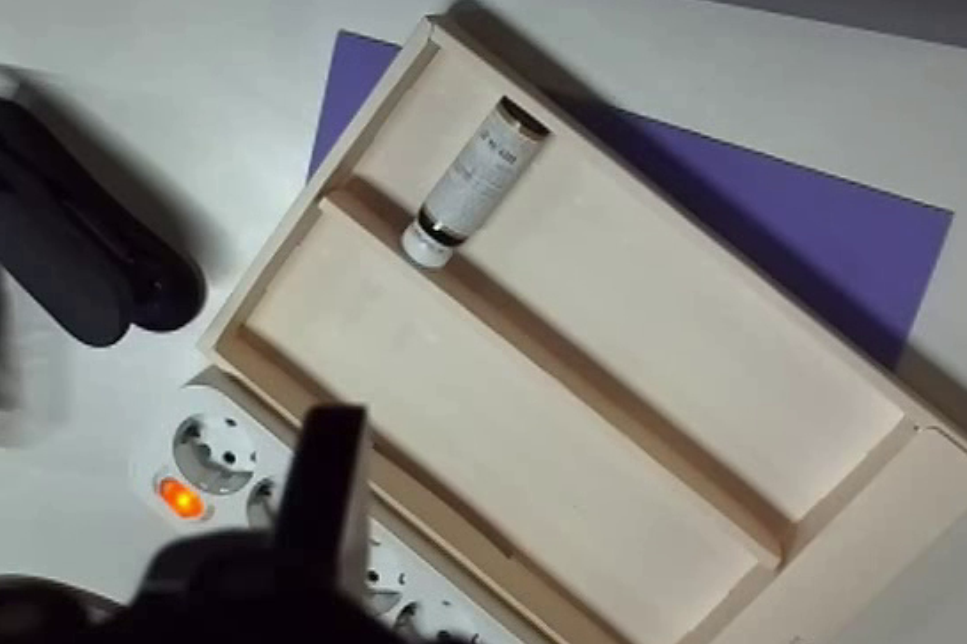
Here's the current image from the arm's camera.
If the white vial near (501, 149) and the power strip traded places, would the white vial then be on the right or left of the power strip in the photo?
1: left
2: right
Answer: 1
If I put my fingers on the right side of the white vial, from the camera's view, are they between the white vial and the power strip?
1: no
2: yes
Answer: 1
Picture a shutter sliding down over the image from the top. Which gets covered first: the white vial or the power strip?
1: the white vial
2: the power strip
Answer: 1
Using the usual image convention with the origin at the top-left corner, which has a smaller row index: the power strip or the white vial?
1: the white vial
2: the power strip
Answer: 1
